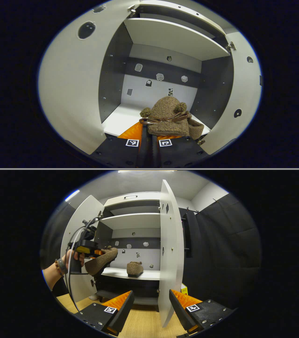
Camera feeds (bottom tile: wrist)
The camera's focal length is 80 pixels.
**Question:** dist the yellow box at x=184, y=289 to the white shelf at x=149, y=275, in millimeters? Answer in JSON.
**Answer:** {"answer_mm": 234}

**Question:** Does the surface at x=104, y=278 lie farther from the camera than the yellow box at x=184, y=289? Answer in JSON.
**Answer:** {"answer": true}

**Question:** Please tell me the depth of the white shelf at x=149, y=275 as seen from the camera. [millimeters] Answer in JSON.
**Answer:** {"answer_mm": 436}

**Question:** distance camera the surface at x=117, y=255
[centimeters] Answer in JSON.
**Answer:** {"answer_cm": 69.6}

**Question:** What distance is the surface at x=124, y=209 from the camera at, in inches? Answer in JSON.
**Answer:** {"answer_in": 18.8}

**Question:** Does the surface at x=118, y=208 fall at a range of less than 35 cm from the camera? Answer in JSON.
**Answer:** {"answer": false}

